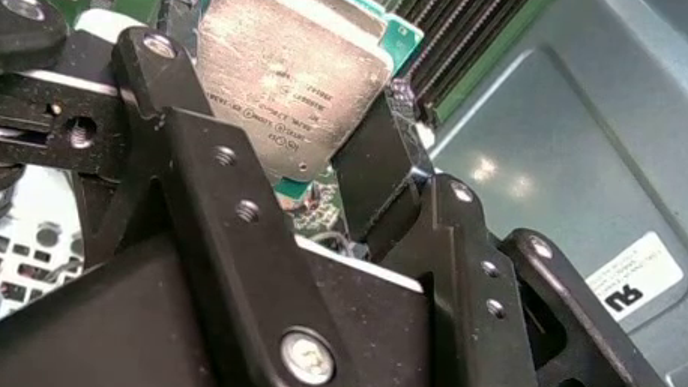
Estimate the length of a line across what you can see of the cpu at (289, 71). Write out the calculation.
Physical size ≈ 4.8 cm
Opposite edges: (200, 15), (363, 117)
Apparent size = sqrt((363 - 200)^2 + (117 - 15)^2) = 192 px
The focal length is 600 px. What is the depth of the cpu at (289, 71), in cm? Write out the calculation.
Depth = focal length * physical size / apparent size = 600 * 4.8 / 192 = 15.0 cm
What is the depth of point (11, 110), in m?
0.10
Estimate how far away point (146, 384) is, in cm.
6.7
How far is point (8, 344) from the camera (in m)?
0.06
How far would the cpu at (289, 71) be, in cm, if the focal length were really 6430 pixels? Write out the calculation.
Depth = focal length * physical size / apparent size = 6430 * 4.8 / 192 = 160.8 cm
